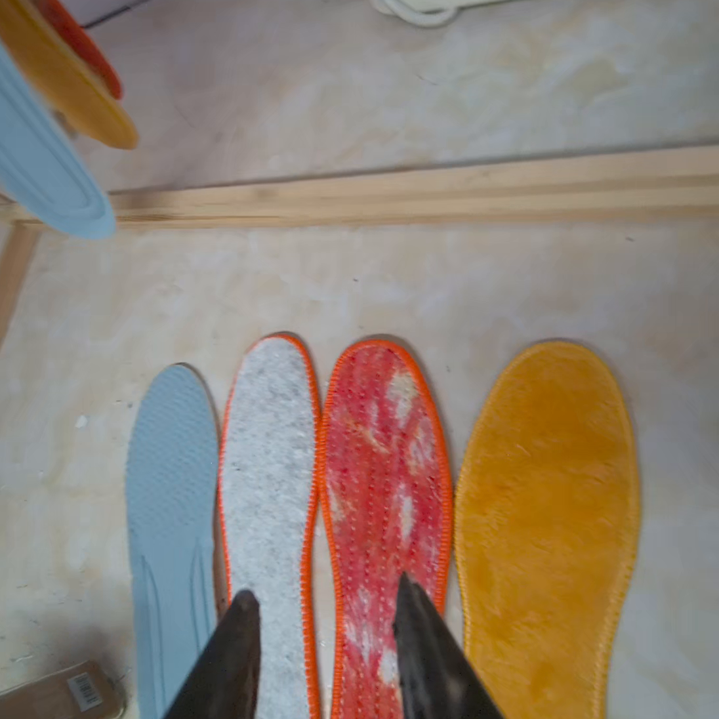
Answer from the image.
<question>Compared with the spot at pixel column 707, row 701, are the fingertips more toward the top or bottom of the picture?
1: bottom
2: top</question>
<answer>2: top</answer>
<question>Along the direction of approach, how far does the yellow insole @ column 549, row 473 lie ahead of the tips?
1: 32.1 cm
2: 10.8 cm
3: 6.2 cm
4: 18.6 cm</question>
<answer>2: 10.8 cm</answer>
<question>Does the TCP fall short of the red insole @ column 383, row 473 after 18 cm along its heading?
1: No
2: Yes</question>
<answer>1: No</answer>
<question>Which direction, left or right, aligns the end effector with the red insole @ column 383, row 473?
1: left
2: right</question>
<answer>2: right</answer>
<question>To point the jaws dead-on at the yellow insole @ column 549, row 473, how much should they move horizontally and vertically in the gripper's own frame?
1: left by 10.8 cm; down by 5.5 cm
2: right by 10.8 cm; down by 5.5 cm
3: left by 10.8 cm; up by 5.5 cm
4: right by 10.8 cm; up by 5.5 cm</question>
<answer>2: right by 10.8 cm; down by 5.5 cm</answer>
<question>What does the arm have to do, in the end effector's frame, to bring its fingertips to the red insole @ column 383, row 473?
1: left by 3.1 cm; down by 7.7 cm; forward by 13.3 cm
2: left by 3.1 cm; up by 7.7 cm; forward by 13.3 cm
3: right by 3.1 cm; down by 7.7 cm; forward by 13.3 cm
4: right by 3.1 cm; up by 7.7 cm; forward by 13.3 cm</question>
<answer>3: right by 3.1 cm; down by 7.7 cm; forward by 13.3 cm</answer>
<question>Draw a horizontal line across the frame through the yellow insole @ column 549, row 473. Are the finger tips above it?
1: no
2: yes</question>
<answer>1: no</answer>
